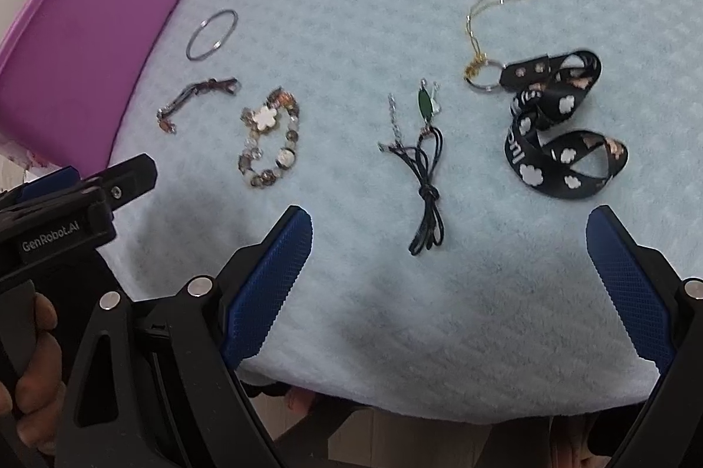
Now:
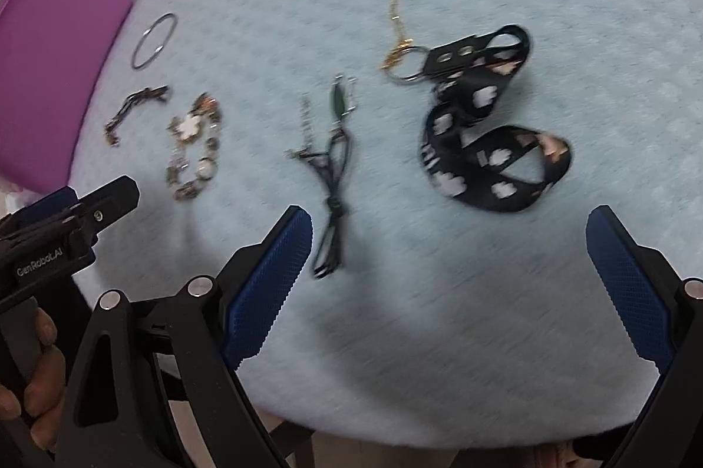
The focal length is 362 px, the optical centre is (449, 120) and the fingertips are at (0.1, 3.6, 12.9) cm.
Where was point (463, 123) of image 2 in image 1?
[539, 127]
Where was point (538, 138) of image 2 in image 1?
[604, 140]
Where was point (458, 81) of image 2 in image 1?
[542, 92]
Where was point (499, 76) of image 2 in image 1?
[579, 89]
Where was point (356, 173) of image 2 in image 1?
[443, 167]
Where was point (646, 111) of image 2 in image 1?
[679, 124]
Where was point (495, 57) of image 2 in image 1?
[569, 74]
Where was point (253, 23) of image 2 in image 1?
[327, 27]
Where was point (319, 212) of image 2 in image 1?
[413, 199]
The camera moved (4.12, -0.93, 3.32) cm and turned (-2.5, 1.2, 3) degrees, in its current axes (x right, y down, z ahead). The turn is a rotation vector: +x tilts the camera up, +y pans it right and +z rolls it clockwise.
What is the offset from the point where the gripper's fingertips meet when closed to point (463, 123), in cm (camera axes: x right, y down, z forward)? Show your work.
Match in image 1: (539, 127)
Lens distortion: small
Corrected for the turn = (539, 127) rotated by (2.5, -1.2, -3) degrees = (531, 107)
Disparity in x = 531 - 463 = 68 px
Pixels from centre = 531 - 449 = 82 px
Depth = (focal length * move right - pixels from centre * move ahead) / disparity = (362 * 4.12 - 82 * 3.32) / 68 = (1491.44 - 272.24) / 68 = 1219.2 / 68 = 17.9 cm
Right of the camera = (x - centre x) * depth / focal length = (463 - 449) * 17.9 / 362 = 0.7 cm
Down from the camera = (y - centre y) * depth / focal length = (123 - 120) * 17.9 / 362 = 0.1 cm
Offset = (right, down, depth) - fingertips = (0.7, 0.1, 17.9) - (0.1, 3.6, 12.9) = (0.6, -3.5, 5.0) cm
Between the fingers? no
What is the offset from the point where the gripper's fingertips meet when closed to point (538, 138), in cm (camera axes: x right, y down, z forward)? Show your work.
Match in image 1: (604, 140)
Lens distortion: too large to triangulate
Depth by eye: about 15.3 cm
Right of the camera = (x - centre x) * depth / focal length = (538 - 449) * 15.3 / 362 = 3.8 cm
Down from the camera = (y - centre y) * depth / focal length = (138 - 120) * 15.3 / 362 = 0.8 cm
Offset = (right, down, depth) - fingertips = (3.8, 0.8, 15.3) - (0.1, 3.6, 12.9) = (3.7, -2.8, 2.4) cm
Between the fingers? no
